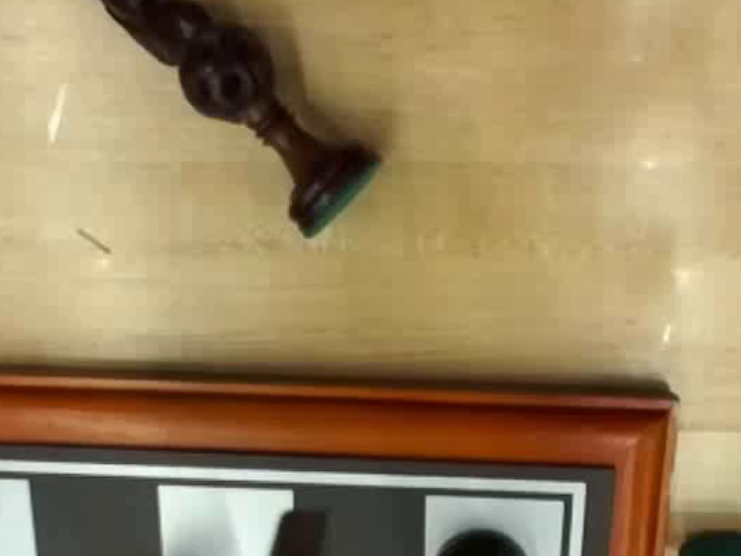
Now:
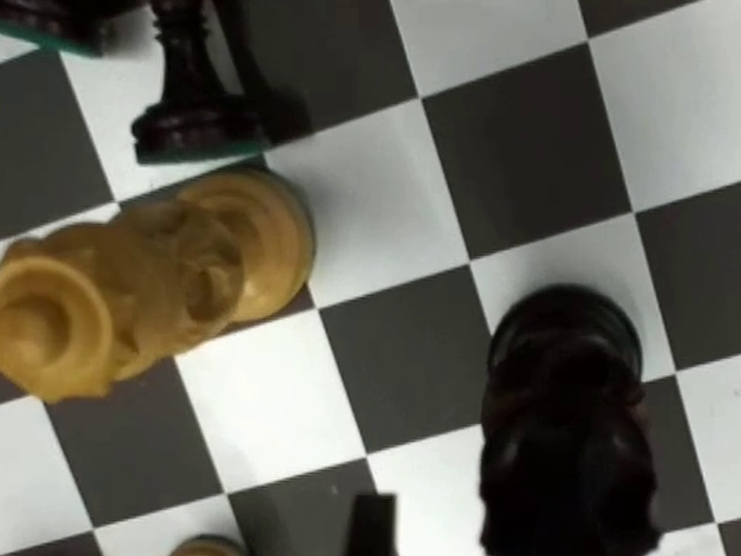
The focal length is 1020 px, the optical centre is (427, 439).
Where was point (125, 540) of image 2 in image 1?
out of view
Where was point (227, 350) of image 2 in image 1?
out of view
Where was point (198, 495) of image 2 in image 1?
out of view
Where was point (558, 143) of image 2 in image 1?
out of view
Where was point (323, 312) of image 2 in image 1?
out of view
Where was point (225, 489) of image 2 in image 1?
out of view
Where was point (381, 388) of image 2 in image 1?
out of view
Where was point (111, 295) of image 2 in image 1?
out of view
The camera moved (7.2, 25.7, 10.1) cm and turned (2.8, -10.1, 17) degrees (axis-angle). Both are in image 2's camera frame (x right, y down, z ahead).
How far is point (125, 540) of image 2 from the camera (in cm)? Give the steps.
Match in image 1: out of view, so can't triangulate
Estimated depth ≈ 27.8 cm
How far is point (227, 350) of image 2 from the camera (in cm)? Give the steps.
Match in image 1: out of view, so can't triangulate
Estimated depth ≈ 25.9 cm
